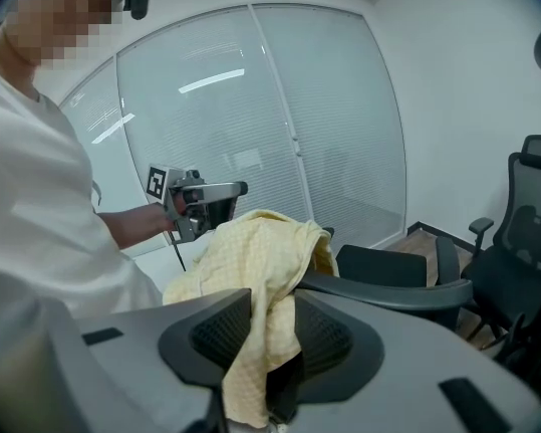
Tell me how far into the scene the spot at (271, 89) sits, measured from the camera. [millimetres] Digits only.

835

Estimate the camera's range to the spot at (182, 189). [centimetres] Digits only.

24.6

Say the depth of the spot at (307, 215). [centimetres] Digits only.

113.0

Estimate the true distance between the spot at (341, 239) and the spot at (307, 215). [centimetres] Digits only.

41.7

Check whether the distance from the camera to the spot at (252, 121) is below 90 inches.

Yes.

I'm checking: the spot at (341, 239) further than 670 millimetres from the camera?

Yes.

